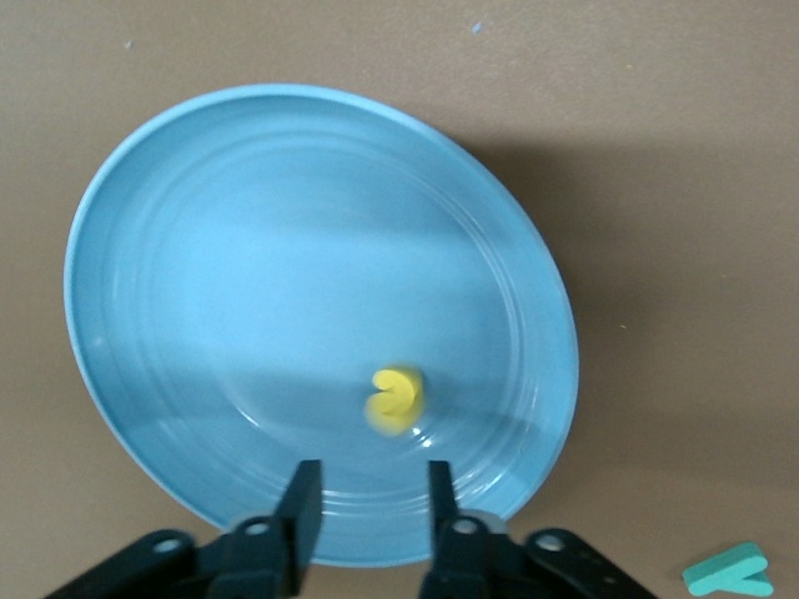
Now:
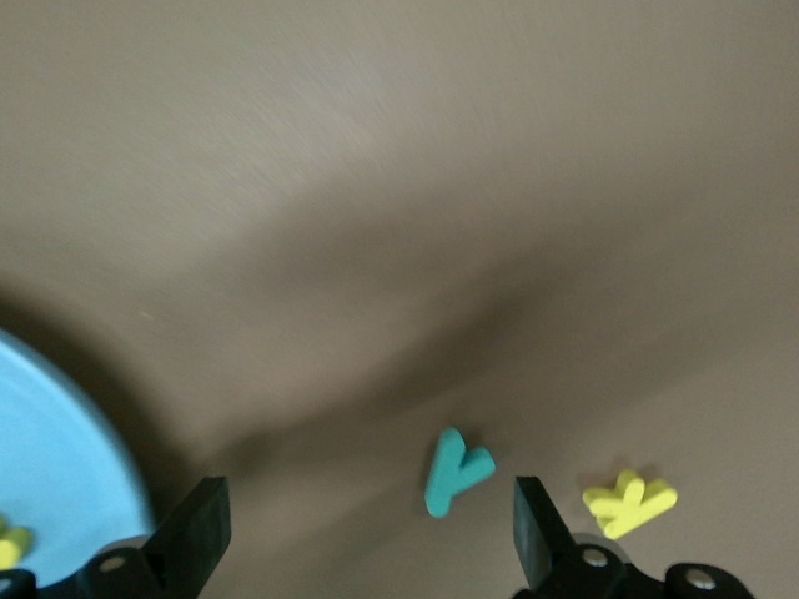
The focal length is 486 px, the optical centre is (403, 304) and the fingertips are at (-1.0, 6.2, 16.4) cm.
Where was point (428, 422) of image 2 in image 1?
[753, 524]
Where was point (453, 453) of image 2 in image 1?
[750, 566]
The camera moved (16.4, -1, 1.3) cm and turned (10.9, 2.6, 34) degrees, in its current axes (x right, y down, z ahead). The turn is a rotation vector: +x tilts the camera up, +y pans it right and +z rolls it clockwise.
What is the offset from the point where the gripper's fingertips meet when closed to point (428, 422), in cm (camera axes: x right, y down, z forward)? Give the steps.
Match in image 1: (753, 524)
Lens distortion: small
Corrected for the turn = (753, 524) rotated by (-10.9, -2.6, -34) degrees = (832, 384)
Disparity in x = 832 - 428 = 404 px
Pixels from centre = 832 - 403 = 429 px
Depth = (focal length × move right - pixels from centre × move ahead) / disparity = (486 × 16.4 - 429 × 1.3) / 404 = (7970.4 - 557.7) / 404 = 7412.7 / 404 = 18.3 cm
Right of the camera = (x - centre x) × depth / focal length = (428 - 403) × 18.3 / 486 = 0.9 cm
Down from the camera = (y - centre y) × depth / focal length = (422 - 304) × 18.3 / 486 = 4.4 cm
Offset = (right, down, depth) - fingertips = (0.9, 4.4, 18.3) - (-1.0, 6.2, 16.4) = (1.9, -1.8, 1.9) cm
If I closed now, would that point be between the fingertips? no
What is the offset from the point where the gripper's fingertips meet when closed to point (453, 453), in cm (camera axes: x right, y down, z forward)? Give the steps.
Match in image 1: (750, 566)
Lens distortion: small
Corrected for the turn = (750, 566) rotated by (-10.9, -2.6, -34) degrees = (861, 423)
Disparity in x = 861 - 453 = 408 px
Pixels from centre = 861 - 403 = 458 px
Depth = (focal length × move right - pixels from centre × move ahead) / disparity = (486 × 16.4 - 458 × 1.3) / 408 = (7970.4 - 595.4) / 408 = 7375 / 408 = 18.1 cm
Right of the camera = (x - centre x) × depth / focal length = (453 - 403) × 18.1 / 486 = 1.9 cm
Down from the camera = (y - centre y) × depth / focal length = (453 - 304) × 18.1 / 486 = 5.5 cm
Offset = (right, down, depth) - fingertips = (1.9, 5.5, 18.1) - (-1.0, 6.2, 16.4) = (2.9, -0.7, 1.7) cm
If I closed now, would that point be between the fingertips? no
